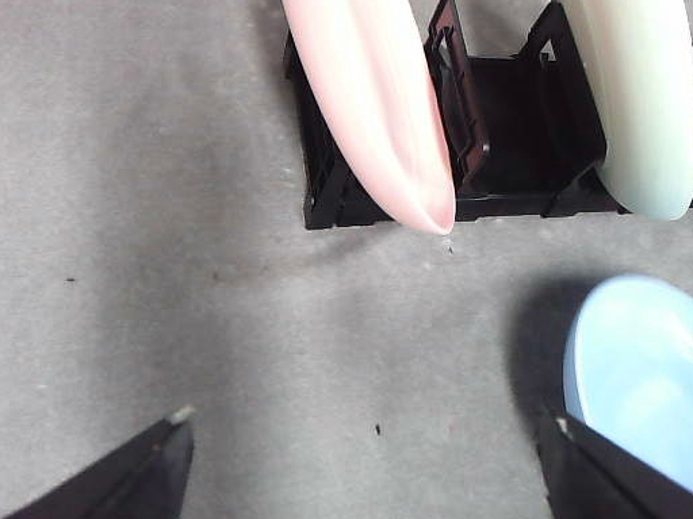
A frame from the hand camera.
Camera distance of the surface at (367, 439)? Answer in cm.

33.1

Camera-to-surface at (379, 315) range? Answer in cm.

35.9

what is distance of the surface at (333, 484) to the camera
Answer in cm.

31.9

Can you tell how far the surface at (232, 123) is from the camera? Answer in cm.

38.4

